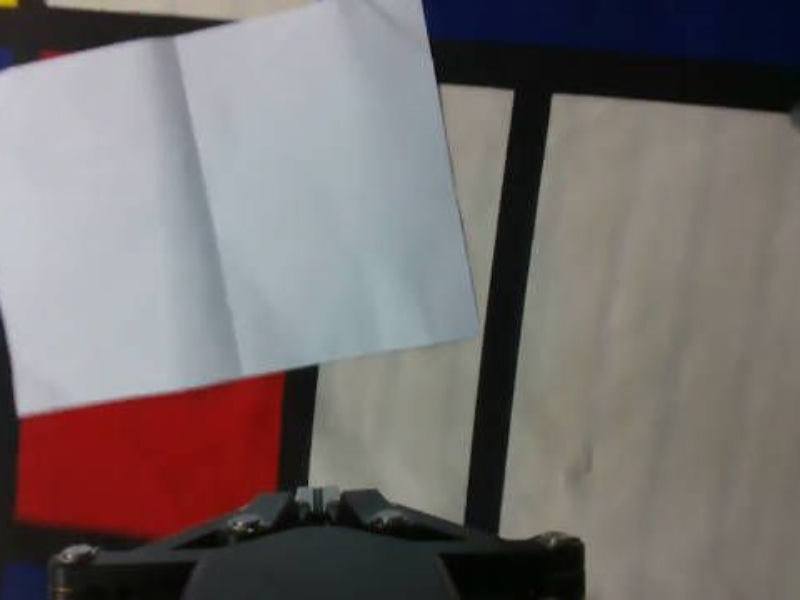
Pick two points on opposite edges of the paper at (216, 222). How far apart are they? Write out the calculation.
Physical size ≈ 19.1 cm
Edge pixels: (183, 36), (244, 375)
Size in the image = √((244 - 183)² + (375 - 36)²) = 344 px
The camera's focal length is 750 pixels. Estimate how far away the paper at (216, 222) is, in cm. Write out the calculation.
Distance = focal length × physical size / size in the image = 750 × 19.1 / 344 = 41.6 cm
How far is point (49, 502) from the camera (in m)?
0.448
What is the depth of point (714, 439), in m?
0.400
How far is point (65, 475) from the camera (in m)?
0.445
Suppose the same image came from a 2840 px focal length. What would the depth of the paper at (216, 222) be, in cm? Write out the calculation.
Distance = focal length × physical size / size in the image = 2840 × 19.1 / 344 = 157.7 cm
